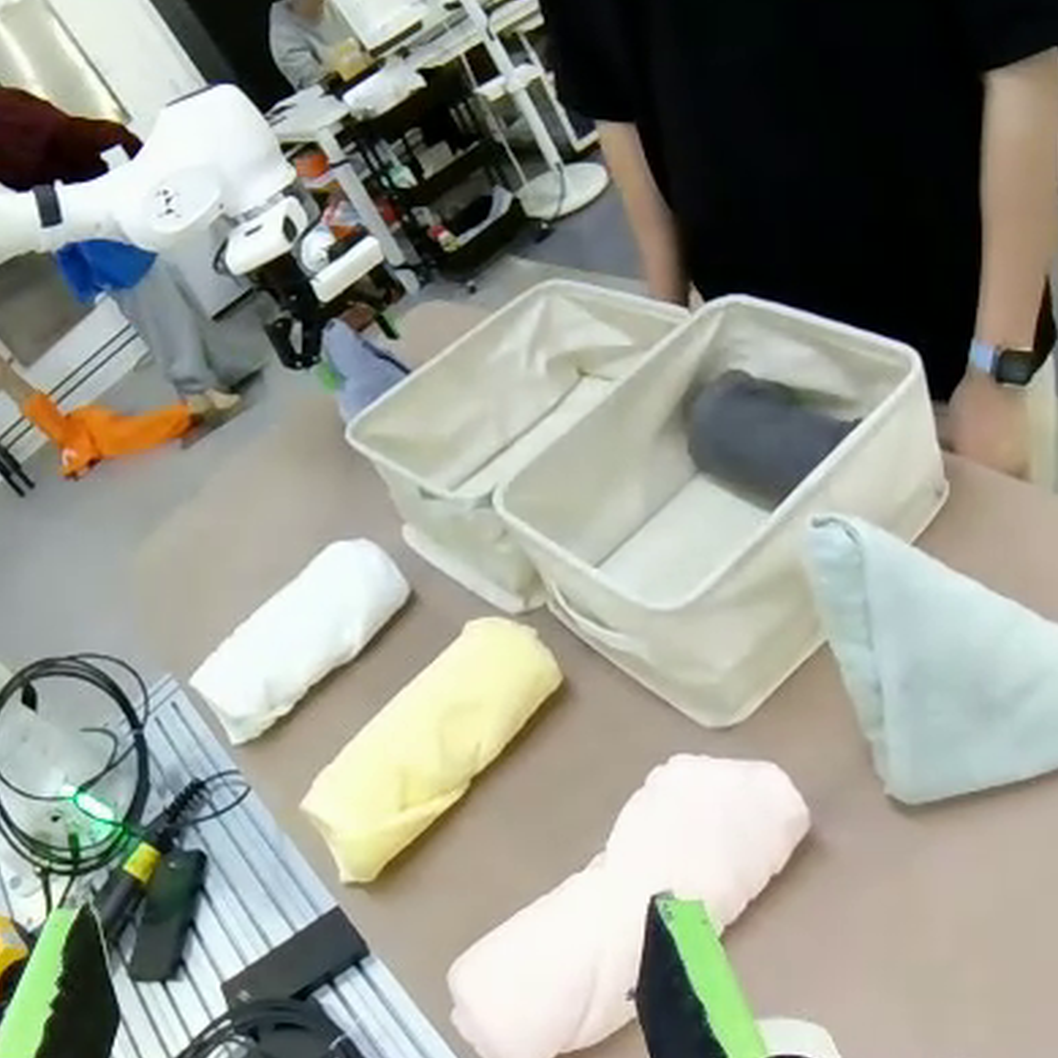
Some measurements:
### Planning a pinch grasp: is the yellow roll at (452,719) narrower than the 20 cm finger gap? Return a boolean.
True

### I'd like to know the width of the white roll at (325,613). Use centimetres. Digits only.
8.8

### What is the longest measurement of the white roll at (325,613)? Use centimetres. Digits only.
20.9

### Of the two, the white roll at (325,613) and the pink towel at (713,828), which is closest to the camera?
pink towel

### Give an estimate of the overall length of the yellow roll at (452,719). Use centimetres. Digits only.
21.2

